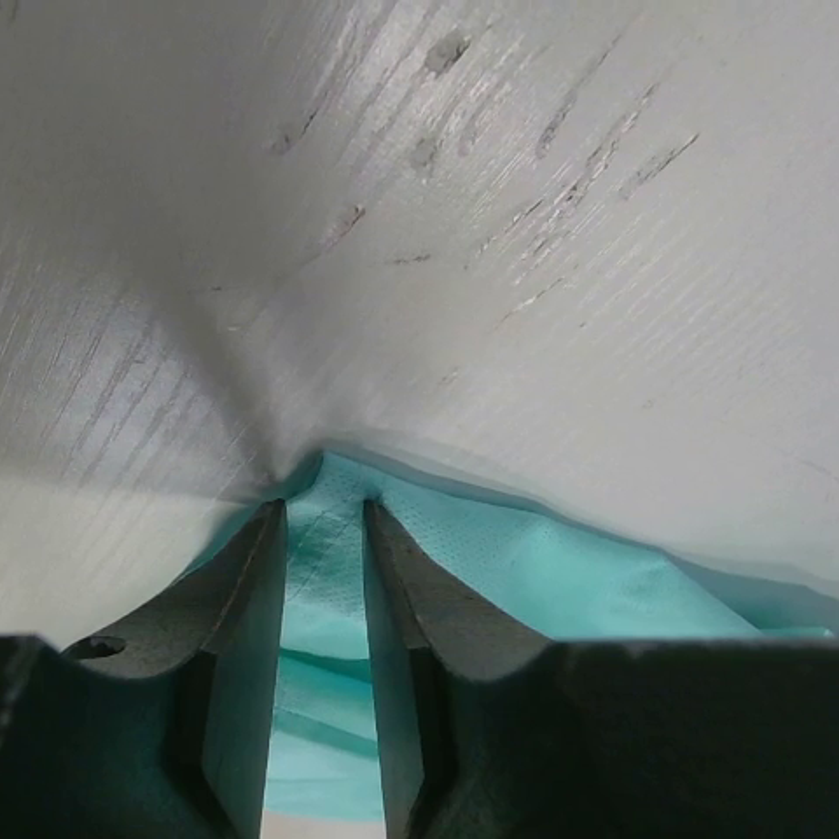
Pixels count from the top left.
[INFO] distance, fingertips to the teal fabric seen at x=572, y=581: 91mm
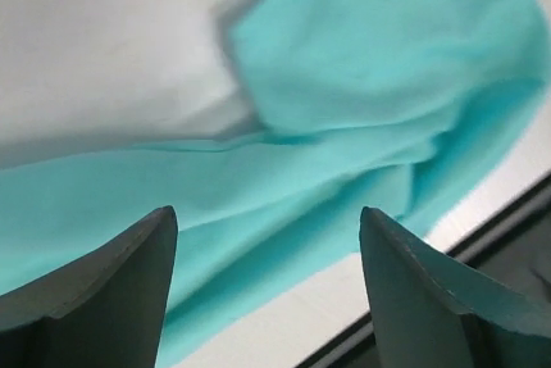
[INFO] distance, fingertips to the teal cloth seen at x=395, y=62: 157mm
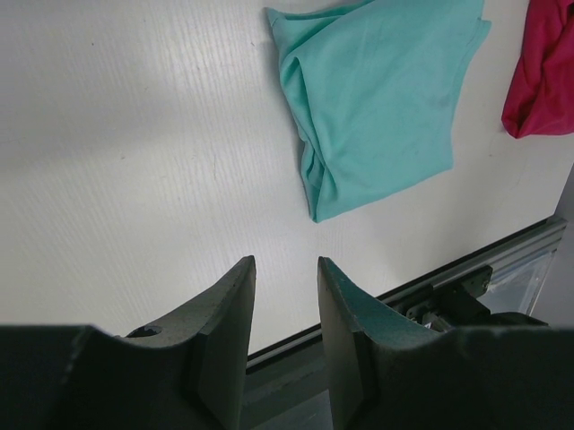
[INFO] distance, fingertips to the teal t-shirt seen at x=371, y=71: 212mm
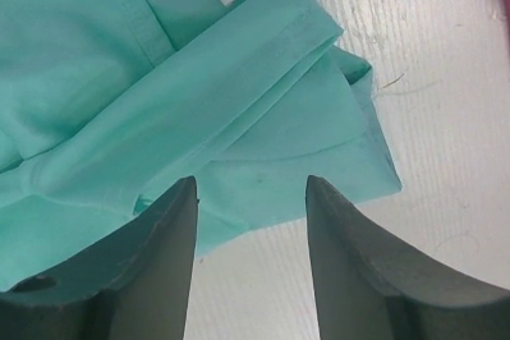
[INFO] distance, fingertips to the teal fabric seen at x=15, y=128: 177mm
